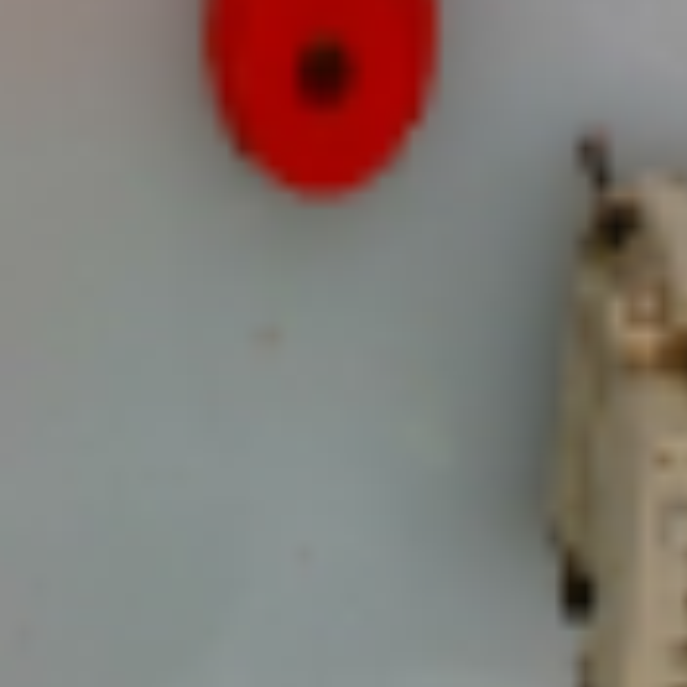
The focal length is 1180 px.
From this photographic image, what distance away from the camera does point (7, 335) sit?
0.260 m

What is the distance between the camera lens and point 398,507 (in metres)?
0.272

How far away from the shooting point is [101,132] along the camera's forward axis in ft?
0.806

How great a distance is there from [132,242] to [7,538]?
0.262ft

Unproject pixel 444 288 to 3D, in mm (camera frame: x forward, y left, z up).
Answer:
(255, -22, 12)

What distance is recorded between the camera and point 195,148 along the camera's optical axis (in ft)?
0.811

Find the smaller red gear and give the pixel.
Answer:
(304,7)

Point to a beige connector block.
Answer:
(679, 413)

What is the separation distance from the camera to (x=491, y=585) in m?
0.282

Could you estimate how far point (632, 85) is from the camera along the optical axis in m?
0.243

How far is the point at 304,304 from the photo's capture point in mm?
254

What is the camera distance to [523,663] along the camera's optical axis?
0.954 feet

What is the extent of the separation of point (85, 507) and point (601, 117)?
14.6 cm

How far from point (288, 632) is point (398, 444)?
56 millimetres

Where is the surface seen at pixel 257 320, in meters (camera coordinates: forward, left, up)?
(0.256, 0.019, 0.005)

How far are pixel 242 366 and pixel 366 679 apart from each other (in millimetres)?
89
